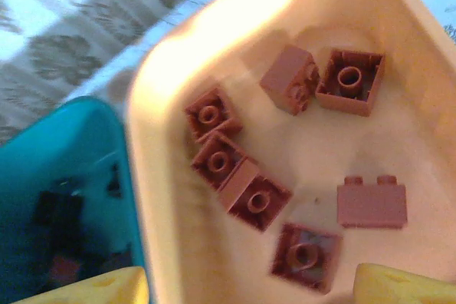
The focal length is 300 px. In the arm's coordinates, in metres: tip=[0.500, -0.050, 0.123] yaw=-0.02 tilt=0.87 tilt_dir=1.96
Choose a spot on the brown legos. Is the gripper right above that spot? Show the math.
Brown legos: at (256, 197)
Spot straight below the gripper: (312, 275)
Error right in the picture ≈ -0.030 m
Error up in the picture ≈ 0.045 m
Picture right, in the arm's axes = (cos(yaw), sin(yaw)) = (cos(-0.02), sin(-0.02)) = (1.000, -0.020)
Picture up, in the arm's axes = (-sin(yaw), cos(yaw)) = (0.020, 1.000)
Move = error right * picture right + error up * picture up = -0.030 * (1.000, -0.020) + 0.045 * (0.020, 1.000) = (-0.029, 0.046) m
Target = tip + move = (0.500, -0.050) + (-0.029, 0.046) = (0.471, -0.004) m
Distance to move = sqrt((-0.029)^2 + 0.046^2) = 0.054 m
Lined up (within 0.02 m)? 0.054 >= 0.02, so no
